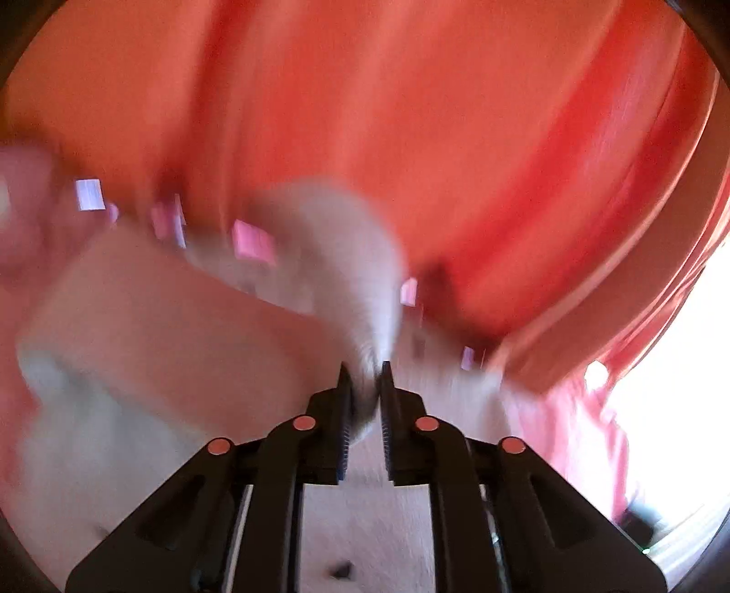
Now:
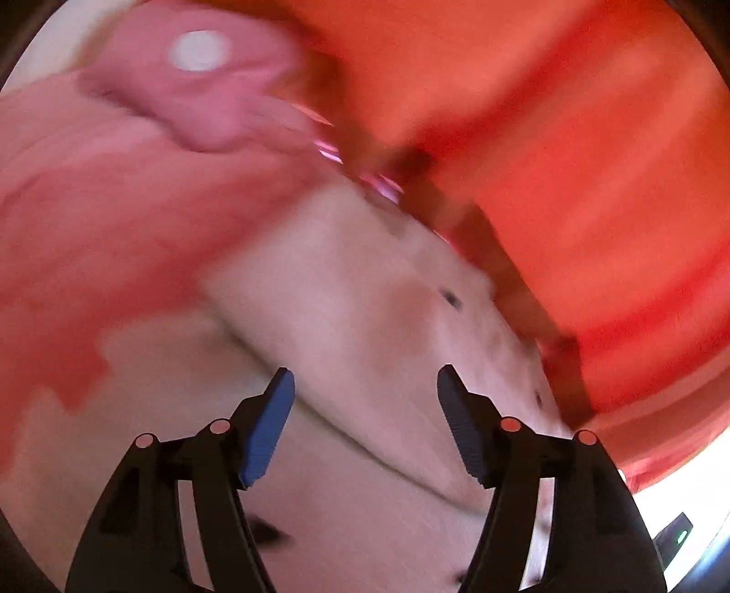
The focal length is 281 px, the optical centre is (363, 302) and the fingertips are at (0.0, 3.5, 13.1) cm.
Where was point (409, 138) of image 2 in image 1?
[155, 166]
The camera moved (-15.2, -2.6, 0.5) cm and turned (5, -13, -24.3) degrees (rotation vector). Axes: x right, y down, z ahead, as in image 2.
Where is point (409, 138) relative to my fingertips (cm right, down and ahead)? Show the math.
Same point in image 1: (155, 166)
Lens distortion: too large to triangulate
Depth by eye ≈ 25.5 cm
Right of the camera ≈ 4.8 cm
Down from the camera ≈ -17.1 cm
Offset = (right, down, depth) − fingertips = (4.8, -17.1, 25.5) − (0.0, 3.5, 13.1) = (4.8, -20.6, 12.4) cm
Between the fingers? no
